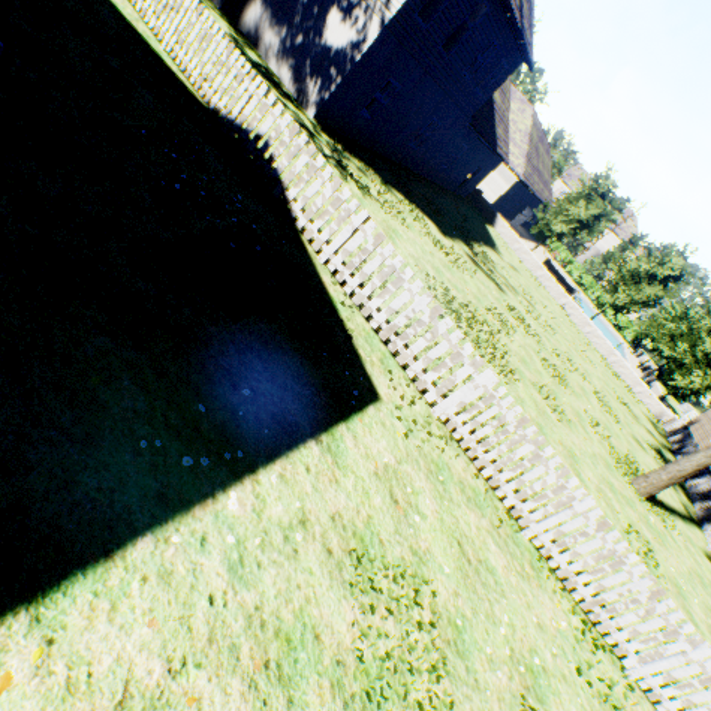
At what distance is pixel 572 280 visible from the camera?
2436 inches

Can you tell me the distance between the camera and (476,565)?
261 inches

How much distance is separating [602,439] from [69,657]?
56.2 ft

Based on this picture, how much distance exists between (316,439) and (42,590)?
3.19 m

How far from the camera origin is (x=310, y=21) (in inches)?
598

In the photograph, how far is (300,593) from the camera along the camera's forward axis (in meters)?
4.35

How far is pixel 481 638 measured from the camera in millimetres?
5768

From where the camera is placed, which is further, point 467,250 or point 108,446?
point 467,250

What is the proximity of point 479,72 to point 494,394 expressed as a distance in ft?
58.0

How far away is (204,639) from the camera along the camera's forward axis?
3.54 metres

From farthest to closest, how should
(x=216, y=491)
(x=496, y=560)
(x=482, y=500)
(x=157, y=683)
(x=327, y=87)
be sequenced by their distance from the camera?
(x=327, y=87) → (x=482, y=500) → (x=496, y=560) → (x=216, y=491) → (x=157, y=683)

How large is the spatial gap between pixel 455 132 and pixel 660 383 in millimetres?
48156

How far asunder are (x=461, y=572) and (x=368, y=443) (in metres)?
1.99

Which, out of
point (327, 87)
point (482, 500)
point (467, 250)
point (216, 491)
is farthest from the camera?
point (467, 250)

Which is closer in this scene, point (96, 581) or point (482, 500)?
point (96, 581)

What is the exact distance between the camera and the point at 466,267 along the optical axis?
1866cm

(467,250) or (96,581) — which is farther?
(467,250)

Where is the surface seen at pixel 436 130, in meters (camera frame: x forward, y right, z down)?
(22.06, 3.77, -10.52)

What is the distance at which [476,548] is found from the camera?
22.6 feet

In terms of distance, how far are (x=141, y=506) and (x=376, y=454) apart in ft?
11.1

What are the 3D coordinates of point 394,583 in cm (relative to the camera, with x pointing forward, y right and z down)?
(525, 42, 244)

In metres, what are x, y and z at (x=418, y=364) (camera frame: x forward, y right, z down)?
(8.49, 1.11, 0.15)

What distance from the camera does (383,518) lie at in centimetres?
582
